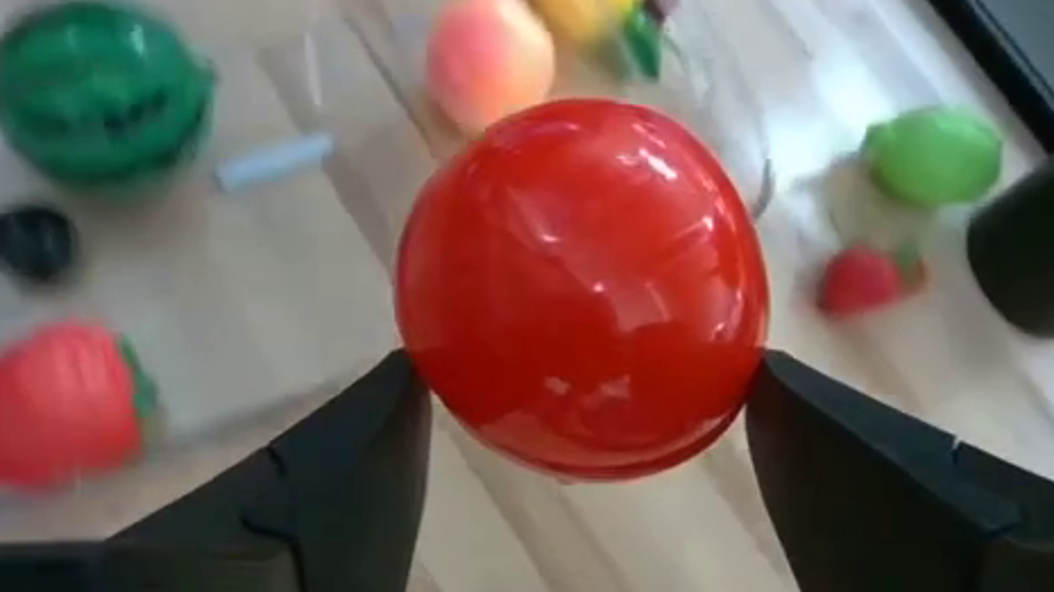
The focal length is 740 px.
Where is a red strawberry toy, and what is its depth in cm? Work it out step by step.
Pixel: (35, 407)
Endpoints: (19, 338), (63, 483)
Span in the image = √((63 − 19)² + (483 − 338)²) = 152 px
True span ≈ 4.0 cm
Distance = focal length × true span / span in the image = 740 × 4.0 / 152 = 19.5 cm
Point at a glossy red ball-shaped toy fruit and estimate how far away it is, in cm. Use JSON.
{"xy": [581, 286], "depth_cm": 8.9}
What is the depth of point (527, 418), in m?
0.093
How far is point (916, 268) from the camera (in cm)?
34.8
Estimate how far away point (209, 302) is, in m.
0.253
